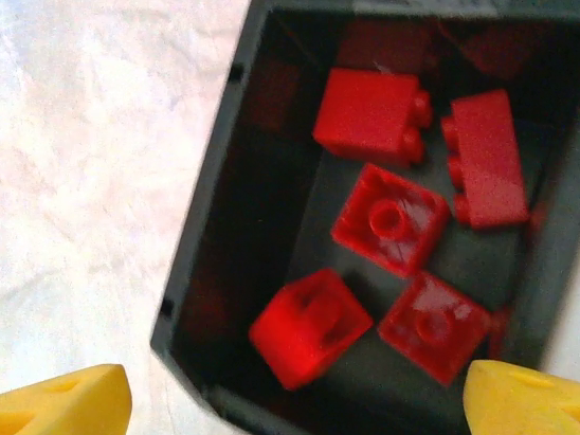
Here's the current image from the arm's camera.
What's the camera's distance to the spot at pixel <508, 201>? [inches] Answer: About 5.8 in from the camera.
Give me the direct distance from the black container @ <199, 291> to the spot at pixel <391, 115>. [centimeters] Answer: Close to 10.3 cm.
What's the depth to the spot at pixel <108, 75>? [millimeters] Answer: Roughly 302 mm from the viewpoint.
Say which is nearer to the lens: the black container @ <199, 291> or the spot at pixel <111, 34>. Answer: I'd say the black container @ <199, 291>.
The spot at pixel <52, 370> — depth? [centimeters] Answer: That's 29.1 cm.
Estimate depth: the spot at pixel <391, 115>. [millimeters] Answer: The camera is 170 mm from the spot at pixel <391, 115>.
